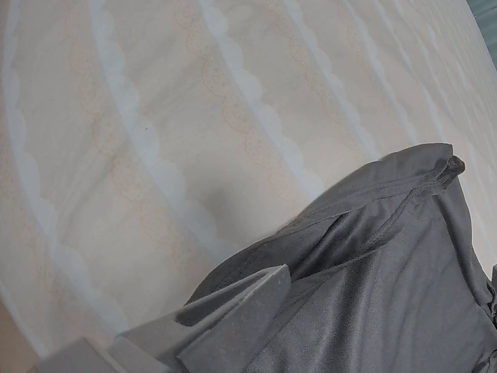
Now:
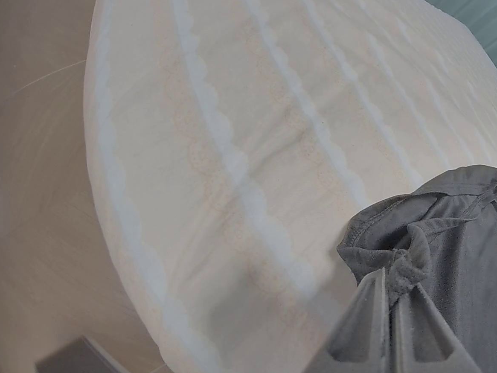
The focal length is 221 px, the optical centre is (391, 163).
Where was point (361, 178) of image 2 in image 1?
[211, 209]
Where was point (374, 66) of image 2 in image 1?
[267, 7]
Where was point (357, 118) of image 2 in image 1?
[212, 103]
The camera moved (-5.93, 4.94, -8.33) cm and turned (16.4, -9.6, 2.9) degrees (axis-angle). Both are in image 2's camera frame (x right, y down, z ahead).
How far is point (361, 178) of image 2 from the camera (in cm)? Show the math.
Match in image 1: (211, 209)
Lens distortion: too large to triangulate
Depth by eye ≈ 19.2 cm
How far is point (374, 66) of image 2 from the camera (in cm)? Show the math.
Match in image 1: (267, 7)
Lens distortion: too large to triangulate
Depth by eye ≈ 27.8 cm
